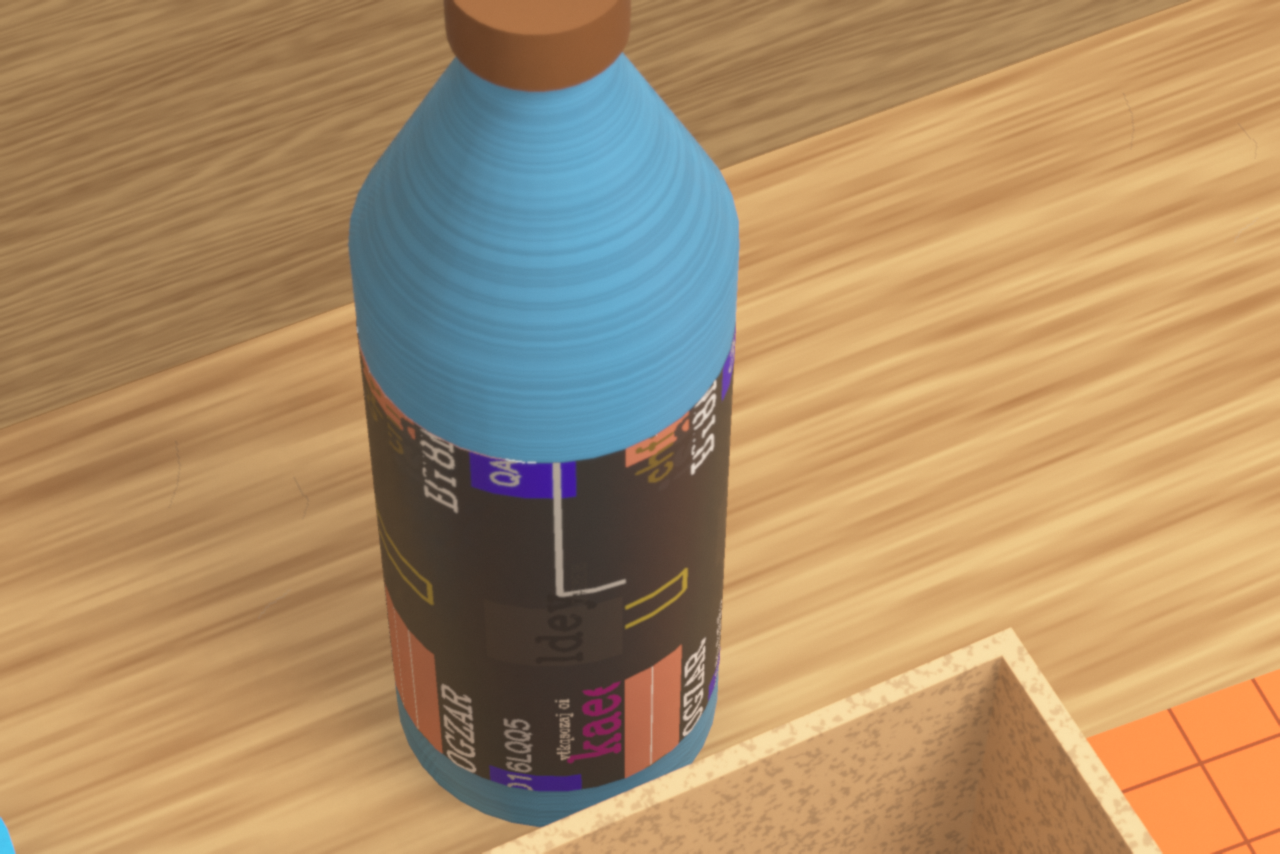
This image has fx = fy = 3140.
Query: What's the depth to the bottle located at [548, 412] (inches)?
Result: About 21.0 inches.
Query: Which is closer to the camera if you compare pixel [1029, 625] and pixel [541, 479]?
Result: Pixel [541, 479].
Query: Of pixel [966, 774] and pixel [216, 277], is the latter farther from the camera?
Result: Yes.
